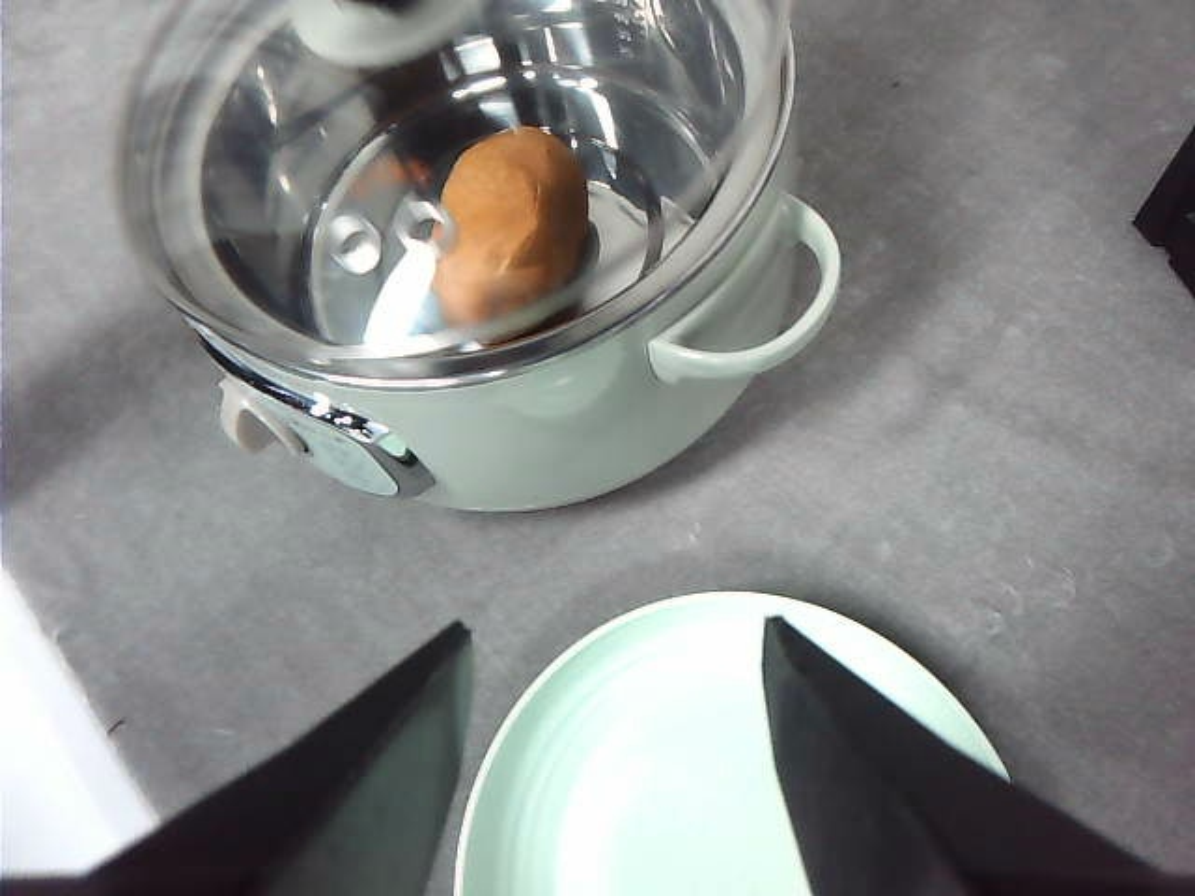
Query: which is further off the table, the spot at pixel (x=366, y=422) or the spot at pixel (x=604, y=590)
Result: The spot at pixel (x=366, y=422) is higher.
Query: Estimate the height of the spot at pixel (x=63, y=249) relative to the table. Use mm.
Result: Its height is 0 mm.
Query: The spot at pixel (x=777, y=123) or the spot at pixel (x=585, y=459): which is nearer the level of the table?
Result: It's the spot at pixel (x=585, y=459).
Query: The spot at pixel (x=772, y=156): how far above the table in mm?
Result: It's 137 mm up.
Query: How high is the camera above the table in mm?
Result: It's 355 mm up.
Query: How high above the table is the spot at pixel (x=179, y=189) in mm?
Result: It's 128 mm up.
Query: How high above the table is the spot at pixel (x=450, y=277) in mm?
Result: It's 94 mm up.
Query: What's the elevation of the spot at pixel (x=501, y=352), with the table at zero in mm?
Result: It's 136 mm up.
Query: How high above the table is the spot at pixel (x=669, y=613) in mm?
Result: Its height is 24 mm.
